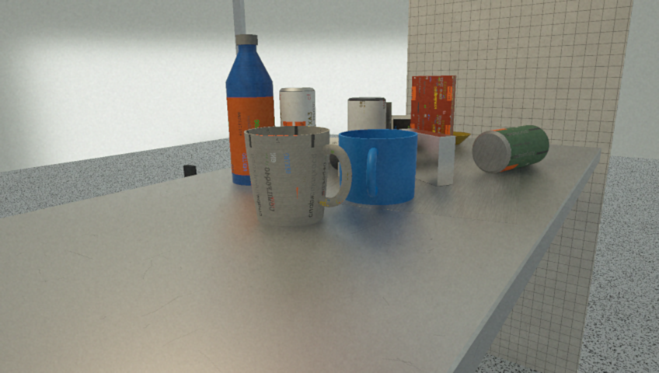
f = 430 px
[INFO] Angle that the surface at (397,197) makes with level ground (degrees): 89
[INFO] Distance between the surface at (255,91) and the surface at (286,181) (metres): 0.211
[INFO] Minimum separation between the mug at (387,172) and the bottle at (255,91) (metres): 0.113
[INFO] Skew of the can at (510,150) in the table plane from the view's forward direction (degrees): 53
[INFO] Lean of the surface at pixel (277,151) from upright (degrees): 3
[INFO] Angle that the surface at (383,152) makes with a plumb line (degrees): 1
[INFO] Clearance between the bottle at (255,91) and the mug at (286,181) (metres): 0.110
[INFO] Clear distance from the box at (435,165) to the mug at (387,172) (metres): 0.045
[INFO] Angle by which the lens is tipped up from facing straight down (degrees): 76
